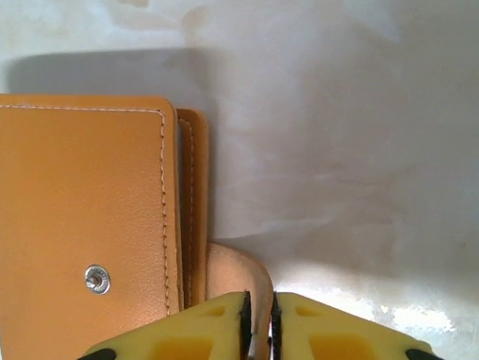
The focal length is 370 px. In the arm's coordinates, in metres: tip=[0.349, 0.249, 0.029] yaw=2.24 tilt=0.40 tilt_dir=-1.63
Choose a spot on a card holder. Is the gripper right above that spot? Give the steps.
Card holder: pixel (75, 231)
Spot straight below the gripper: (278, 278)
Offset right in the picture ≈ -0.056 m
Offset up in the picture ≈ 0.015 m
Picture right, in the arm's axes = (cos(yaw), sin(yaw)) = (cos(2.24), sin(2.24)) = (-0.620, 0.784)
Picture up, in the arm's axes = (-sin(yaw), cos(yaw)) = (-0.784, -0.620)
Move = offset right * picture right + offset up * picture up = -0.056 * (-0.620, 0.784) + 0.015 * (-0.784, -0.620) = (0.023, -0.053) m
New position = tip + move = (0.349, 0.249) + (0.023, -0.053) = (0.372, 0.196) m
Distance to move = sqrt(0.023^2 + (-0.053)^2) = 0.058 m
Lined up (within 0.02 m)? 0.058 >= 0.02, so no
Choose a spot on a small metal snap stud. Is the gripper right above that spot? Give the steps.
Small metal snap stud: pixel (97, 279)
Spot straight below the gripper: (278, 278)
Offset right in the picture ≈ -0.050 m
Offset up in the picture ≈ 0.001 m
Picture right, in the arm's axes = (cos(yaw), sin(yaw)) = (cos(2.24), sin(2.24)) = (-0.620, 0.784)
Picture up, in the arm's axes = (-sin(yaw), cos(yaw)) = (-0.784, -0.620)
Move = offset right * picture right + offset up * picture up = -0.050 * (-0.620, 0.784) + 0.001 * (-0.784, -0.620) = (0.030, -0.040) m
New position = tip + move = (0.349, 0.249) + (0.030, -0.040) = (0.379, 0.209) m
Distance to move = sqrt(0.030^2 + (-0.040)^2) = 0.050 m
Lined up (within 0.02 m)? 0.050 >= 0.02, so no
